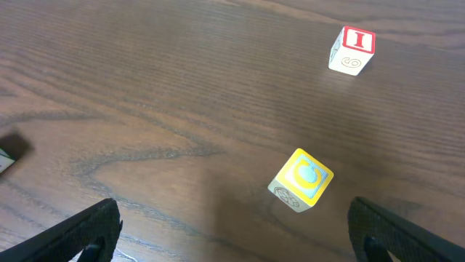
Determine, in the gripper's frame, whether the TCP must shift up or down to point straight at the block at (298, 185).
down

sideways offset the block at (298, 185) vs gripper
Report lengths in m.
right: 0.044 meters

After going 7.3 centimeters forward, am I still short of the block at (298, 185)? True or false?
false

